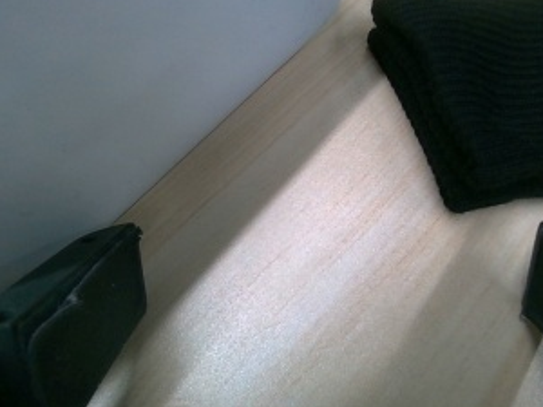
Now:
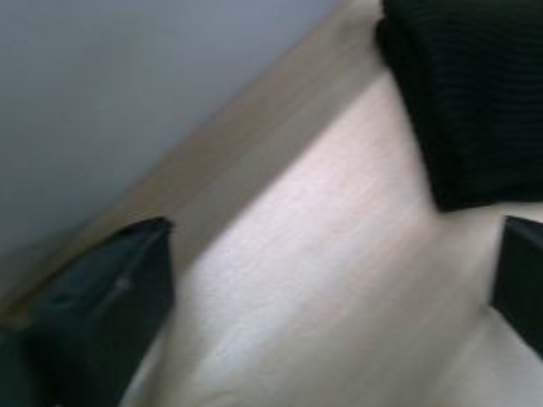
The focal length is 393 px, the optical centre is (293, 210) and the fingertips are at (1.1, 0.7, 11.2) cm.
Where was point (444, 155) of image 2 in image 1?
[451, 153]
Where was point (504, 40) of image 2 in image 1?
[503, 36]
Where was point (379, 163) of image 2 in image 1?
[383, 169]
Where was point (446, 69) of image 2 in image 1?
[445, 66]
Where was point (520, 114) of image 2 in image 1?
[527, 107]
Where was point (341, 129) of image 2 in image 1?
[341, 138]
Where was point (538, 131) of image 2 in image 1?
out of view
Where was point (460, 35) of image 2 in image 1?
[457, 34]
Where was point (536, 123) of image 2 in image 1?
out of view
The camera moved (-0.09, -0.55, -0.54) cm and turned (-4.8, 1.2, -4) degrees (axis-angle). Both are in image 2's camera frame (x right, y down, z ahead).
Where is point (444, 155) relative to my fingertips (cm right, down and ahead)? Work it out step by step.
Match in image 1: (451, 153)
Lens distortion: small
Corrected for the turn = (451, 153) rotated by (4.8, -1.2, 4) degrees = (448, 131)
Disparity in y = 131 - 155 = -24 px
Pixels from centre = 131 - 210 = -79 px
Depth = (focal length * move down - pixels from centre * move ahead) / disparity = (393 * (-0.55) - (-79) * (-0.54)) / (-24) = (-216.15 - 42.66) / (-24) = -258.81 / (-24) = 10.8 cm
Right of the camera = (x - centre x) * depth / focal length = (444 - 293) * 10.8 / 393 = 4.1 cm
Down from the camera = (y - centre y) * depth / focal length = (155 - 210) * 10.8 / 393 = -1.5 cm
Offset = (right, down, depth) - fingertips = (4.1, -1.5, 10.8) - (1.1, 0.7, 11.2) = (3.0, -2.2, -0.4) cm
Between the fingers? no
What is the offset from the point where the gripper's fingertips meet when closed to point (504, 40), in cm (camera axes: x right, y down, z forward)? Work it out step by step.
Match in image 1: (503, 36)
Lens distortion: small
Corrected for the turn = (503, 36) rotated by (4.8, -1.2, 4) degrees = (514, 13)
Disparity in y = 13 - 40 = -27 px
Pixels from centre = 13 - 210 = -197 px
Depth = (focal length * move down - pixels from centre * move ahead) / disparity = (393 * (-0.55) - (-197) * (-0.54)) / (-27) = (-216.15 - 106.38) / (-27) = -322.53 / (-27) = 11.9 cm
Right of the camera = (x - centre x) * depth / focal length = (504 - 293) * 11.9 / 393 = 6.4 cm
Down from the camera = (y - centre y) * depth / focal length = (40 - 210) * 11.9 / 393 = -5.1 cm
Offset = (right, down, depth) - fingertips = (6.4, -5.1, 11.9) - (1.1, 0.7, 11.2) = (5.3, -5.8, 0.7) cm
Between the fingers? no
